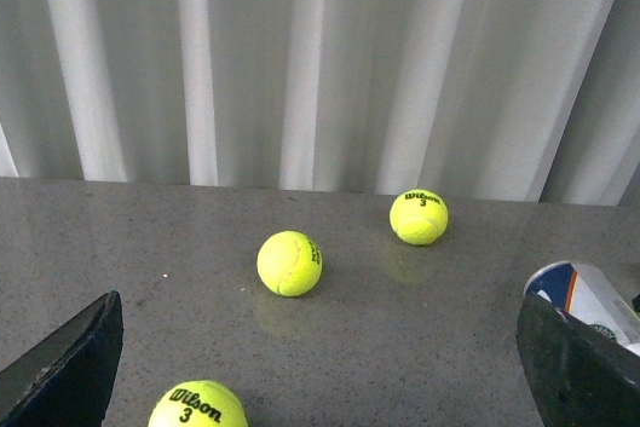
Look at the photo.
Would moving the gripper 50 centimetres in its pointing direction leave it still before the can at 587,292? no
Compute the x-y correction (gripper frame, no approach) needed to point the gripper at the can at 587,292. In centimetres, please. right by 23.6 and down by 17.1
